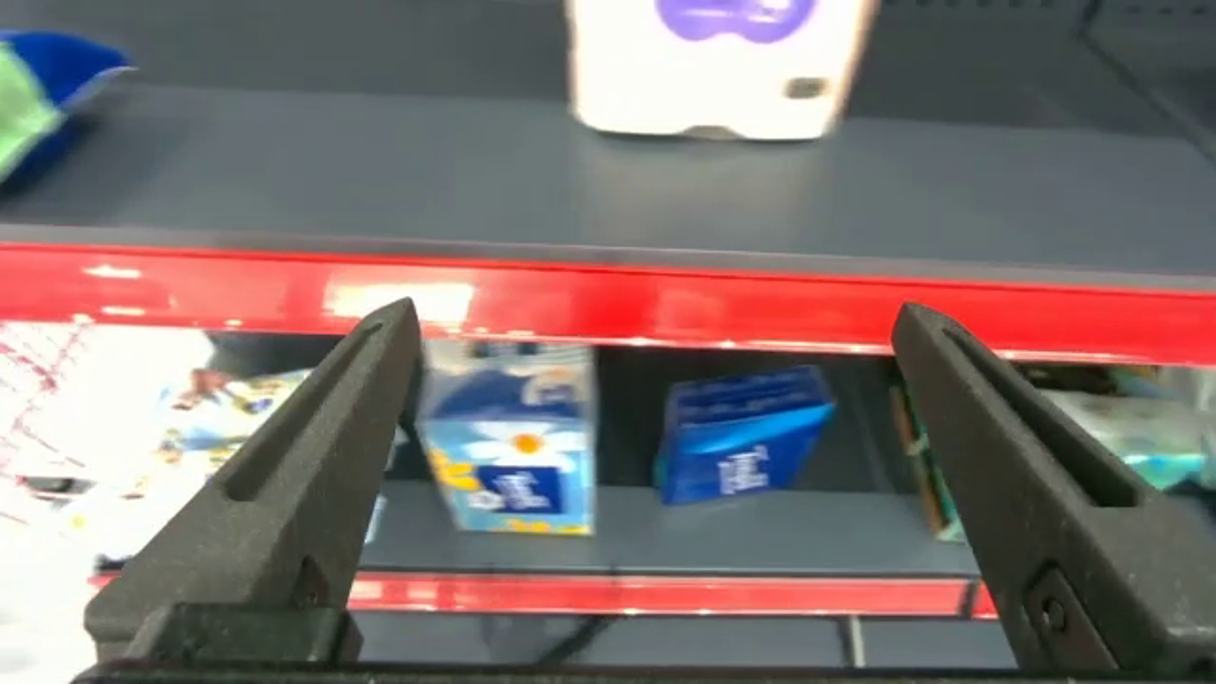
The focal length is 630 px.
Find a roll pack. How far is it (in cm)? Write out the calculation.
Pixel: (713, 69)
Edge pixels: (569, 70), (855, 70)
Apparent span = 855 - 569 = 286 px
Real span ≈ 16.4 cm
Distance = focal length × real span / apparent span = 630 × 16.4 / 286 = 36.1 cm
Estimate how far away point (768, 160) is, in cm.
36.5
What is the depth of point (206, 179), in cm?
34.0
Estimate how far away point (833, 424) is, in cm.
75.7
